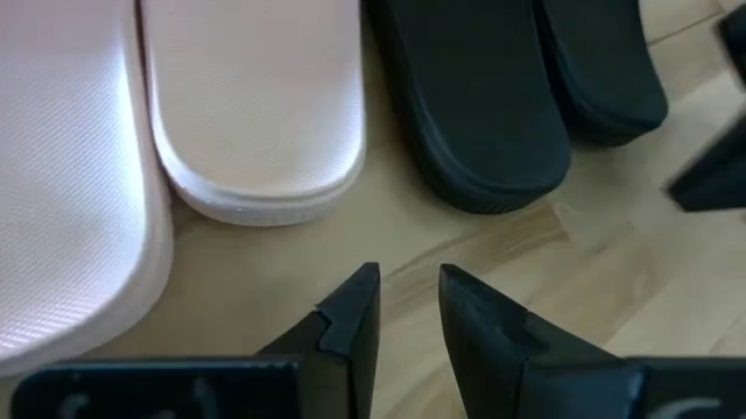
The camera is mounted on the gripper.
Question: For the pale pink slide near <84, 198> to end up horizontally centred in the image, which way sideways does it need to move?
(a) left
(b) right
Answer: (b) right

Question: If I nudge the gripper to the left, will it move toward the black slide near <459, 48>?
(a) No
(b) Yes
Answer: (a) No

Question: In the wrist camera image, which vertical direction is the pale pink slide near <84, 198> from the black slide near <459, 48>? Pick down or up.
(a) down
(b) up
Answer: (a) down

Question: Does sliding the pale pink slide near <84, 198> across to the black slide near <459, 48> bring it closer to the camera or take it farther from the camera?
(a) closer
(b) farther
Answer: (b) farther

